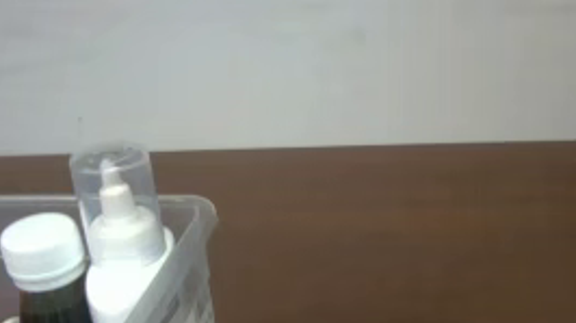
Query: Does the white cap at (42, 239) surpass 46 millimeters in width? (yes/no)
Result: no
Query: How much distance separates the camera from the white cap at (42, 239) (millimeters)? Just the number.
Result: 273
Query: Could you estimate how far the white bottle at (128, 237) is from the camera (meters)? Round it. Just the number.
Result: 0.27
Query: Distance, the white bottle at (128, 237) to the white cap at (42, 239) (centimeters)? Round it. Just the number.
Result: 3
